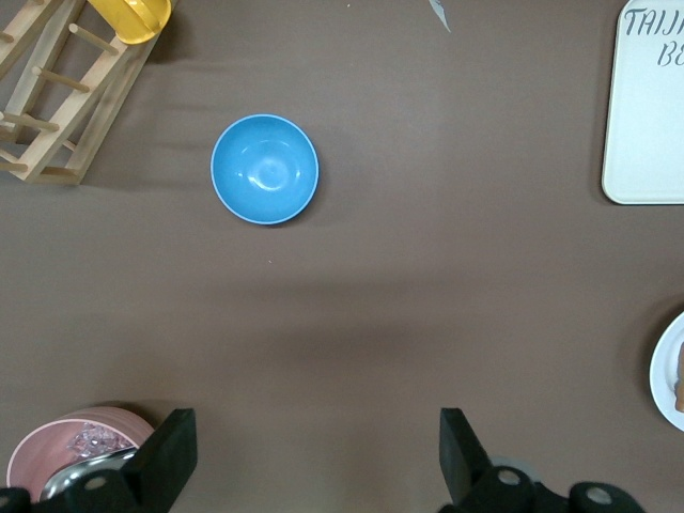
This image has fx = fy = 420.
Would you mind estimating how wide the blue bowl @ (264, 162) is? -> Approximately 132 millimeters
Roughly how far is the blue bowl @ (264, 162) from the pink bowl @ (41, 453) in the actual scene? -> Approximately 515 millimeters
